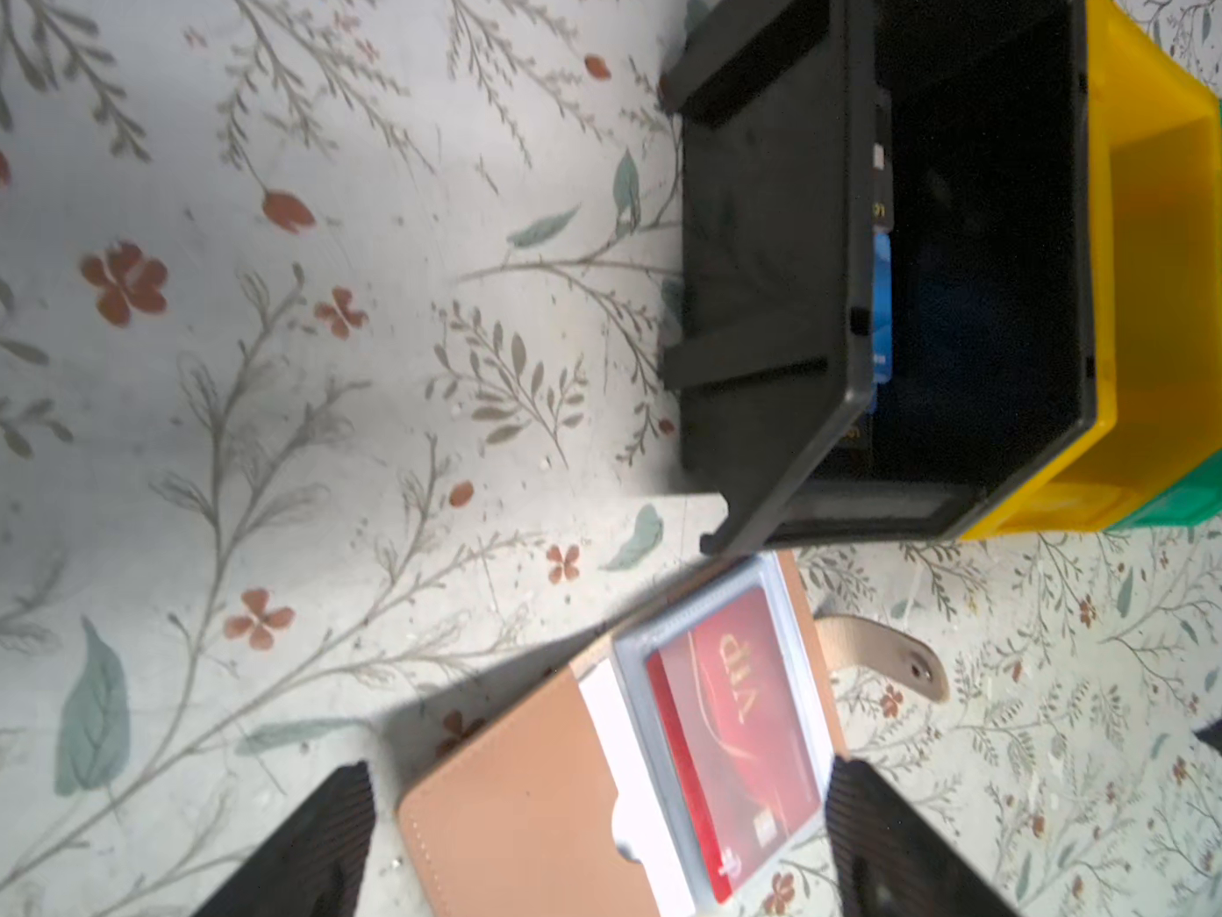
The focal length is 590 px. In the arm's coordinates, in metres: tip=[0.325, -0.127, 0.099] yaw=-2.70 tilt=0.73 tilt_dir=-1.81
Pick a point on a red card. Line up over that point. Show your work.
Red card: pixel (717, 671)
Spot straight below the gripper: (454, 669)
Gap right in the picture ≈ 0.087 m
Gap up in the picture ≈ -0.009 m
Picture right, in the arm's axes = (cos(yaw), sin(yaw)) = (cos(-2.70), sin(-2.70)) = (-0.904, -0.427)
Picture up, in the arm's axes = (-sin(yaw), cos(yaw)) = (0.427, -0.904)
Move = gap right * picture right + gap up * picture up = 0.087 * (-0.904, -0.427) + (-0.009) * (0.427, -0.904) = (-0.082, -0.029) m
Goal = tip + move = (0.325, -0.127) + (-0.082, -0.029) = (0.243, -0.156) m
Length of the move = sqrt((-0.082)^2 + (-0.029)^2) = 0.087 m
Lined up before moving (within 0.02 m)? 0.087 >= 0.02, so no
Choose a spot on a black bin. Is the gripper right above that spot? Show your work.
Black bin: pixel (933, 25)
Spot straight below the gripper: (454, 669)
Gap right in the picture ≈ 0.150 m
Gap up in the picture ≈ 0.197 m
Picture right, in the arm's axes = (cos(yaw), sin(yaw)) = (cos(-2.70), sin(-2.70)) = (-0.904, -0.427)
Picture up, in the arm's axes = (-sin(yaw), cos(yaw)) = (0.427, -0.904)
Move = gap right * picture right + gap up * picture up = 0.150 * (-0.904, -0.427) + 0.197 * (0.427, -0.904) = (-0.051, -0.242) m
Goal = tip + move = (0.325, -0.127) + (-0.051, -0.242) = (0.274, -0.369) m
Length of the move = sqrt((-0.051)^2 + (-0.242)^2) = 0.247 m
Lined up (within 0.02 m)? 0.247 >= 0.02, so no
